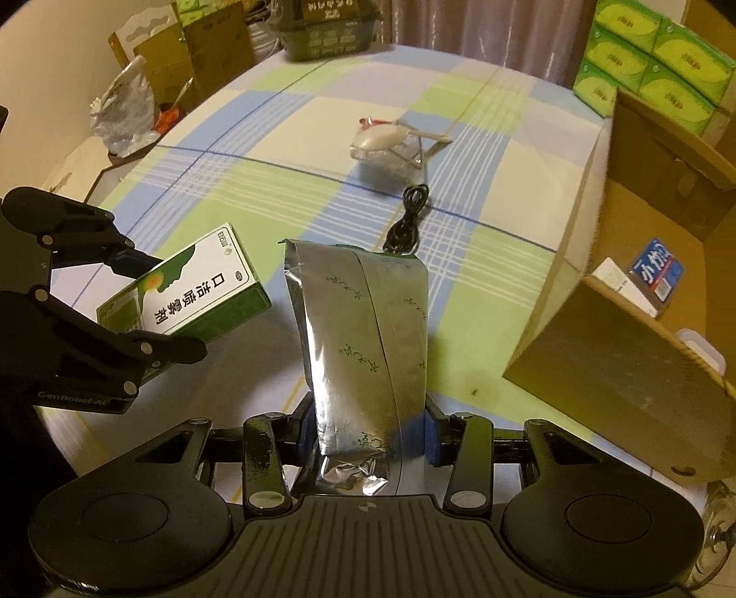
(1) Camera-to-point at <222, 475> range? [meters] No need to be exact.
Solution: 0.21
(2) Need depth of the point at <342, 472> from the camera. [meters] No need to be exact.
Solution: 0.11
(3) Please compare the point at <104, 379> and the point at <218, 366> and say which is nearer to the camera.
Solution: point at <104, 379>
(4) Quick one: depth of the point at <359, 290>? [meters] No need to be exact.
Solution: 0.14
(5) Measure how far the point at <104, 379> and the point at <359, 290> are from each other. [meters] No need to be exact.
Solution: 0.13
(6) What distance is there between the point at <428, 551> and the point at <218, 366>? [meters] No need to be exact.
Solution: 0.24
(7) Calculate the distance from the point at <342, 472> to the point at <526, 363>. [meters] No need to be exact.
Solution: 0.15
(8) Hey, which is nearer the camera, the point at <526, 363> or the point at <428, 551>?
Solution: point at <428, 551>
